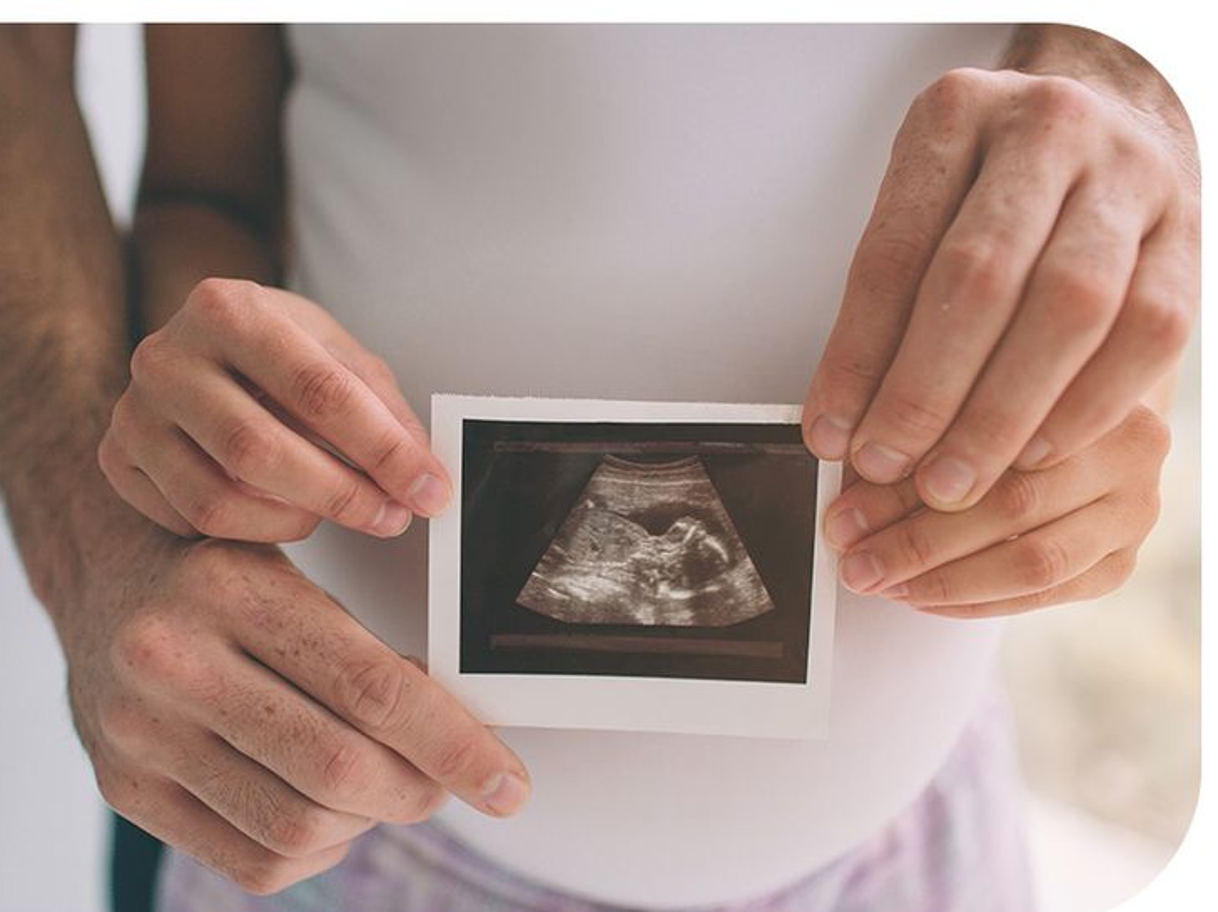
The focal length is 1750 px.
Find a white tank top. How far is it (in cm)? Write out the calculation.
Position in the image: (625, 299)
Endpoints: (538, 25), (759, 887)
Apparent size = sqrt((759 - 538)**2 + (887 - 25)**2) = 890 px
True size ~ 28.0 cm
Depth = focal length * true size / apparent size = 1750 * 28.0 / 890 = 55.1 cm
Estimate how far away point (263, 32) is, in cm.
57.5
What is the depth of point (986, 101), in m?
0.478
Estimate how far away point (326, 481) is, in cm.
50.0
